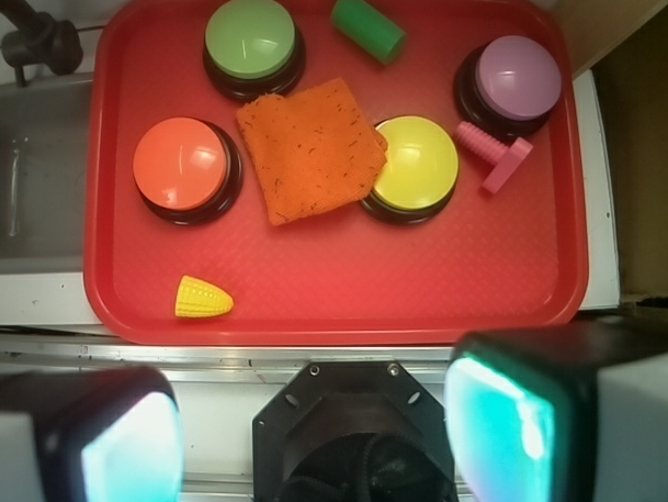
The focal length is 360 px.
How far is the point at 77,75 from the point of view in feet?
0.990

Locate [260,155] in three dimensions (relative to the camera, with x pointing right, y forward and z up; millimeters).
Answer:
(-57, 283, 75)

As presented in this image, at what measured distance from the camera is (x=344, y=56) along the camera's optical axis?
12.27 inches

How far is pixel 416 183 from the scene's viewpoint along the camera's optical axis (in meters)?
0.276

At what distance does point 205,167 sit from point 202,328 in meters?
0.122

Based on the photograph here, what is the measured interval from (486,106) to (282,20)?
0.174 metres

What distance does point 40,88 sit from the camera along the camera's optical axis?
0.989 ft

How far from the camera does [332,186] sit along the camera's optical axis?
0.267 metres

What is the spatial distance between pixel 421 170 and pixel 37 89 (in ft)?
1.153

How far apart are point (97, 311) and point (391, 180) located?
0.819 feet

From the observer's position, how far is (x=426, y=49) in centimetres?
31.4

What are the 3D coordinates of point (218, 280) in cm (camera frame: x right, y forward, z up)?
(-9.2, 28.6, -2.4)

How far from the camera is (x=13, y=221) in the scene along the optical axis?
11.52 inches

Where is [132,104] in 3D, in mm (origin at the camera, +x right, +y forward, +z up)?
(-173, 297, 125)

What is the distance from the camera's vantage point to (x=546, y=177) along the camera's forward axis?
31.1cm

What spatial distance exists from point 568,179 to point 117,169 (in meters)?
0.378

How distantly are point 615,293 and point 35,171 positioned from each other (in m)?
0.532

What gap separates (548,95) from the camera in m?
0.283
